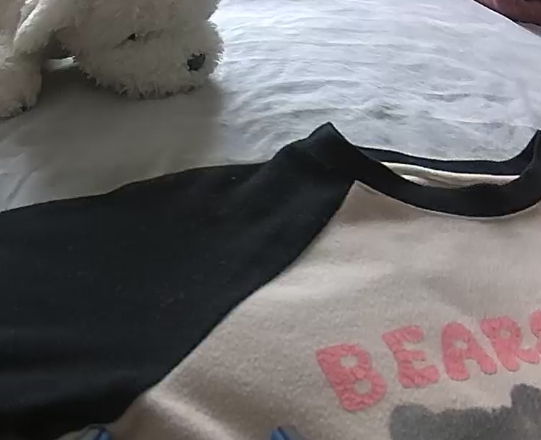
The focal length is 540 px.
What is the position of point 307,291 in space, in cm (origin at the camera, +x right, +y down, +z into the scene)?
(1.4, 2.7, 20.8)

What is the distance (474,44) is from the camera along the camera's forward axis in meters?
0.579

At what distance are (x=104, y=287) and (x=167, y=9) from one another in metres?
0.240

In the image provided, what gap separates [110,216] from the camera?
245 millimetres

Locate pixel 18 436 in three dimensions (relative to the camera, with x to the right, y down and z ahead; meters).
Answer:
(-0.078, 0.067, 0.147)

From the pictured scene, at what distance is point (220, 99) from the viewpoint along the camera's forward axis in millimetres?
383

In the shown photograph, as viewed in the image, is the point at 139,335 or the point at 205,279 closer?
the point at 139,335

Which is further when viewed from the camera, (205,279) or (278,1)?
(278,1)

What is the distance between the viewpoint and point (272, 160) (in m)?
0.284

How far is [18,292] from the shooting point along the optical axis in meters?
0.198

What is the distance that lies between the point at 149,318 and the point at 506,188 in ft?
0.663

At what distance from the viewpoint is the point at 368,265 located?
225mm

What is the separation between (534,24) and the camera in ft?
2.518

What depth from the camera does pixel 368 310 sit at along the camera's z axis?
0.664 feet

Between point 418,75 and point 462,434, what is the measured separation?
1.186ft

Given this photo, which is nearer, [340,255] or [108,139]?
[340,255]

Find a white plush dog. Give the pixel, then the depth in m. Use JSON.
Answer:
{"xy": [79, 17], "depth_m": 0.344}

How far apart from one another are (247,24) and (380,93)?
22.7 cm

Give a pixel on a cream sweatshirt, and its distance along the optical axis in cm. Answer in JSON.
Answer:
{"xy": [449, 308], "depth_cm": 20.7}
